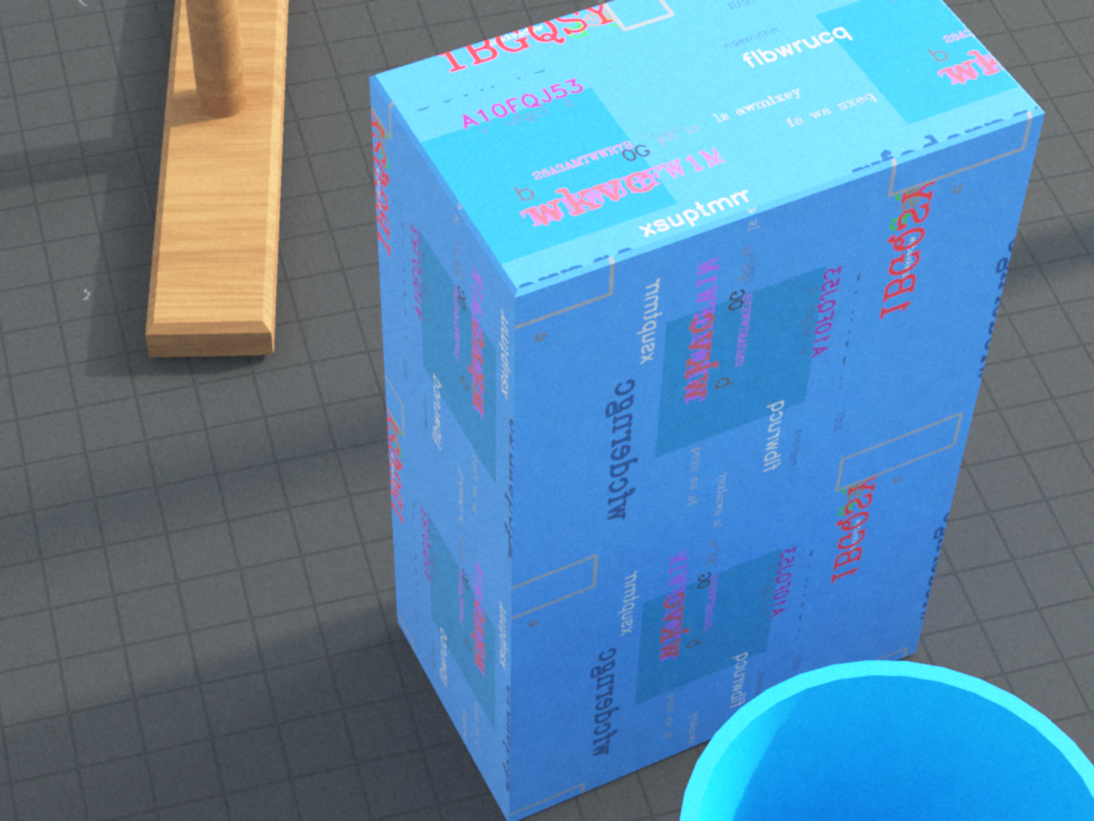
Relative to the camera, the spot at (599, 751) sits at a depth of 48.8cm.
Relative to the camera, the box @ (680, 358) sits at a depth of 40.3cm.
Relative to the camera, the spot at (606, 729) sits at a depth of 48.3cm.
Relative to the camera, the spot at (787, 690) sits at a depth of 40.9cm.
Relative to the camera, the spot at (391, 714) sits at a depth of 51.1cm.
Relative to the camera, the spot at (412, 382) sits at a depth of 44.5cm.
From the lens, the spot at (127, 7) is about 66.0cm away.
